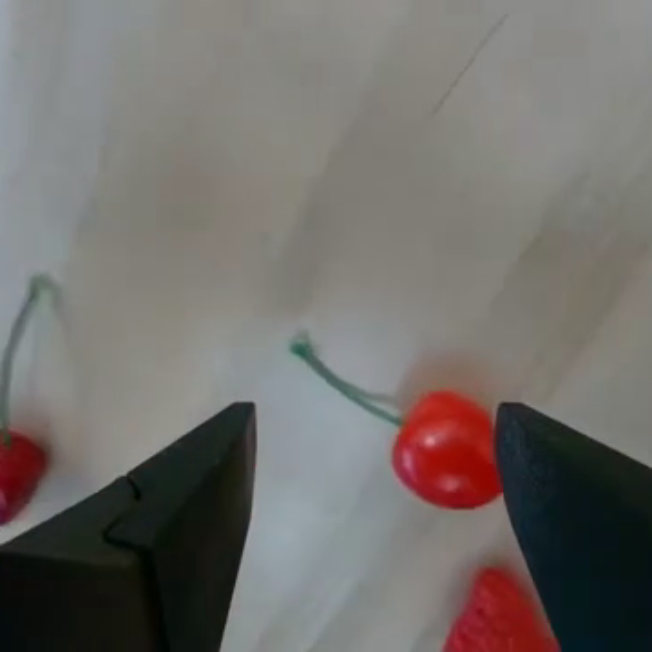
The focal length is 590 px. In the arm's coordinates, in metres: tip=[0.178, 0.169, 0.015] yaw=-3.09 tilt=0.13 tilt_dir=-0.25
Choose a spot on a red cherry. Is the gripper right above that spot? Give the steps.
Red cherry: pixel (448, 450)
Spot straight below the gripper: (393, 378)
Offset right in the image ≈ 0.012 m
Offset up in the image ≈ -0.009 m
Image right, in the arm's axes = (cos(yaw), sin(yaw)) = (cos(-3.09), sin(-3.09)) = (-0.999, -0.052)
Image up, in the arm's axes = (-sin(yaw), cos(yaw)) = (0.052, -0.999)
Move = offset right × image right + offset up × image up = 0.012 × (-0.999, -0.052) + (-0.009) × (0.052, -0.999) = (-0.012, 0.008) m
New position = tip + move = (0.178, 0.169) + (-0.012, 0.008) = (0.166, 0.177) m
Distance to move = √((-0.012)² + 0.008²) = 0.014 m
Lined up (within 0.02 m)? 0.014 < 0.02, so yes
